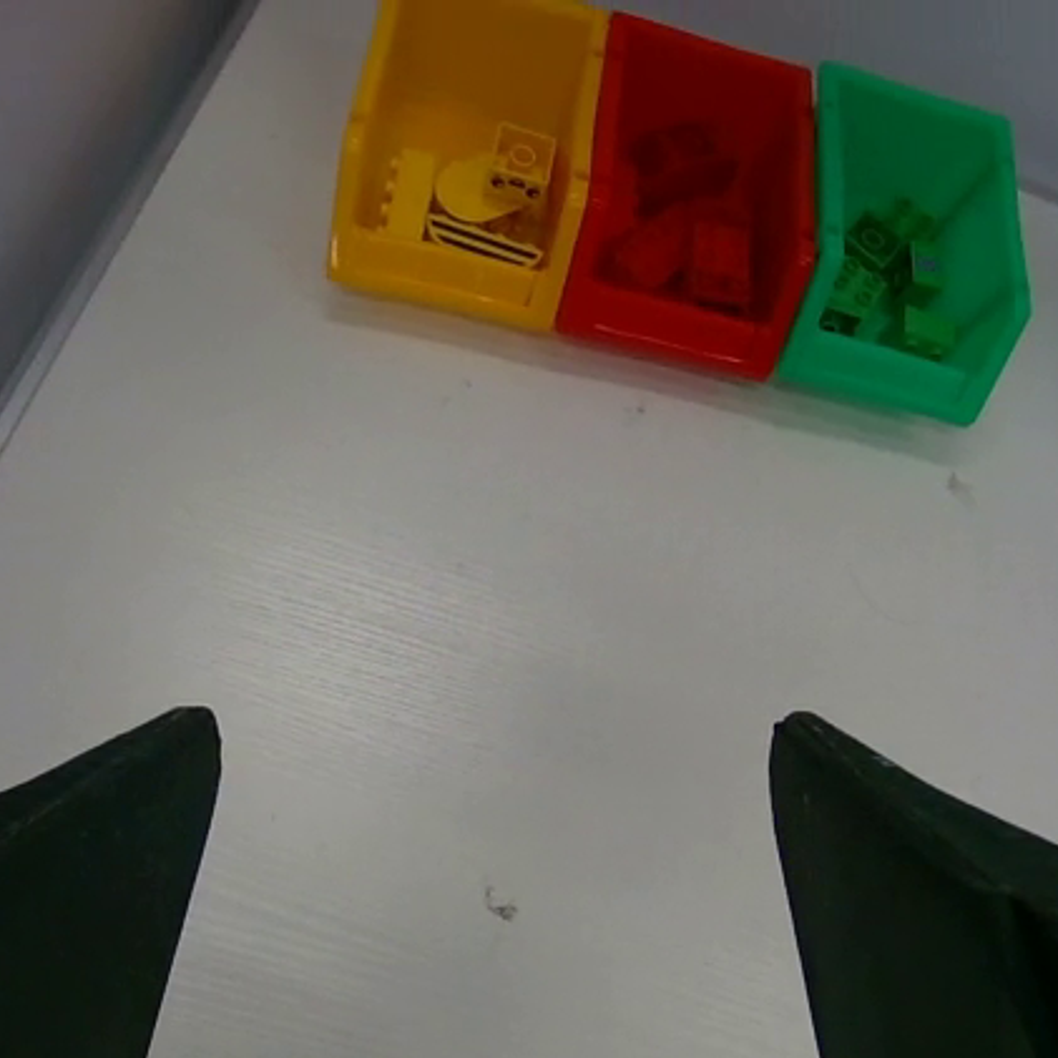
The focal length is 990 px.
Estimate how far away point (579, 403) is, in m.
0.526
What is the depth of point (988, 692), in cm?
51.3
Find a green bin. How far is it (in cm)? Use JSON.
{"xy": [903, 144], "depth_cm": 55.9}
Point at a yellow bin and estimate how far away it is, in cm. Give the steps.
Pixel: (463, 174)
Opposite edges: (349, 117), (589, 173)
Span in pixels = sqrt((589 - 349)^2 + (173 - 117)^2) = 246 px
Actual span: about 11.7 cm
Distance = focal length * actual span / span in pixels = 990 * 11.7 / 246 = 47.1 cm
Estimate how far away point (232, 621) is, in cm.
44.8
